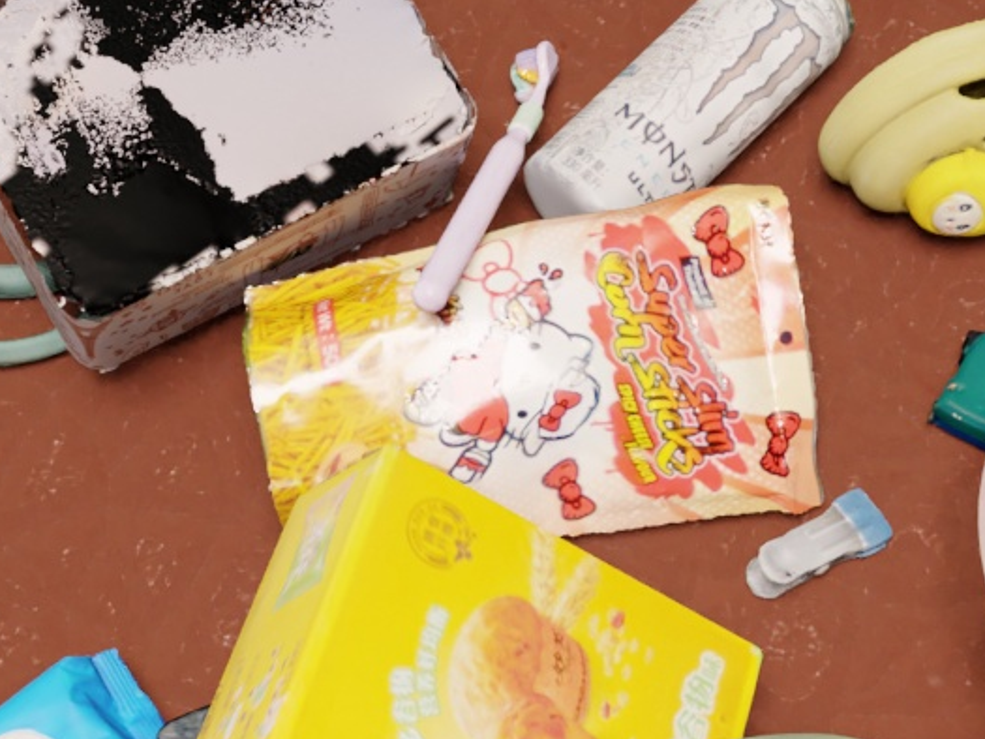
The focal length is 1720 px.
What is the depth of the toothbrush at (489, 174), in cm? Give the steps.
Edge pixels: (551, 42), (429, 314)
Physical size parallel to the image plane ≈ 11.5 cm
Apparent size = √((551 − 429)² + (314 − 42)²) = 298 px
Distance from the camera = focal length × physical size / apparent size = 1720 × 11.5 / 298 = 66.4 cm
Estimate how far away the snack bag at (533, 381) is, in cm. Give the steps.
Edge pixels: (248, 395), (812, 337)
Physical size parallel to the image plane ≈ 21.4 cm
Apparent size = √((812 − 248)² + (395 − 337)²) = 567 px
Distance from the camera = focal length × physical size / apparent size = 1720 × 21.4 / 567 = 64.9 cm
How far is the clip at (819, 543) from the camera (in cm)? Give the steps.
Edge pixels: (751, 591), (879, 510)
Physical size parallel to the image plane ≈ 5.7 cm
Apparent size = √((879 − 751)² + (591 − 510)²) = 151 px
Distance from the camera = focal length × physical size / apparent size = 1720 × 5.7 / 151 = 64.9 cm
